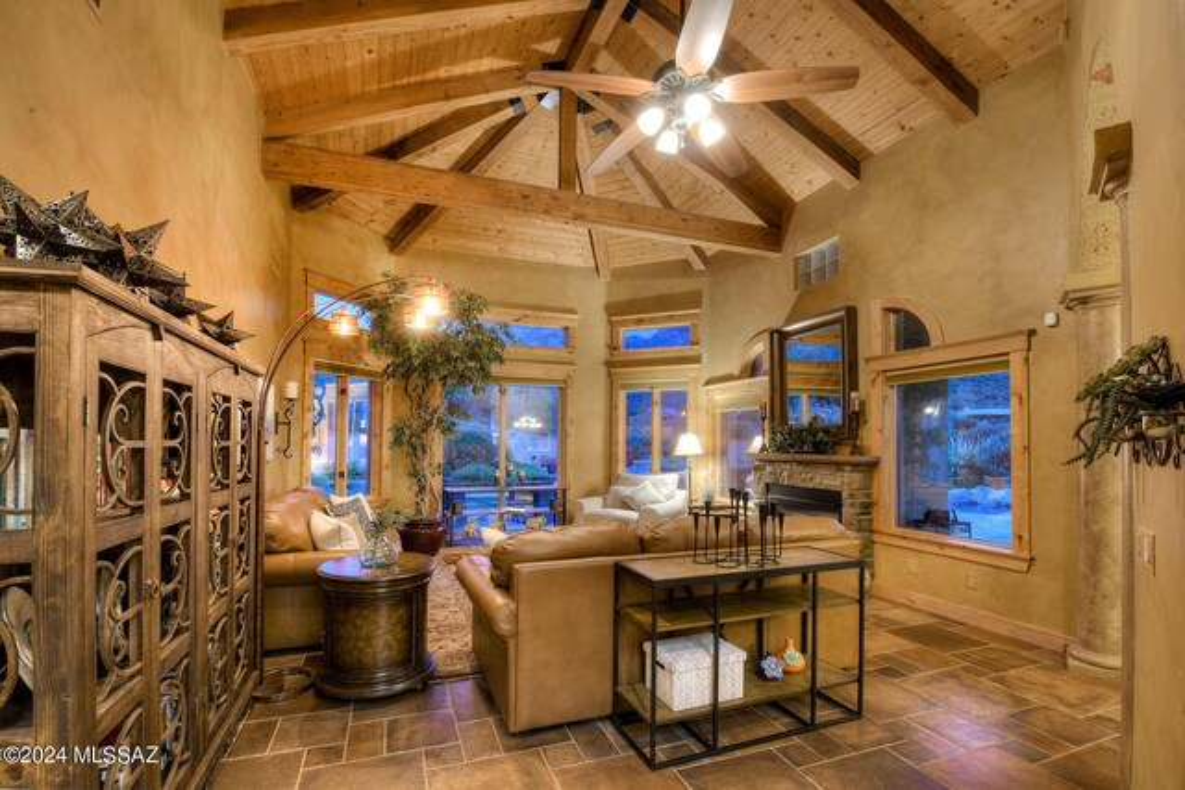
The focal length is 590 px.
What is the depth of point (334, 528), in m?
4.11
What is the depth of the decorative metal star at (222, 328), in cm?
284.4
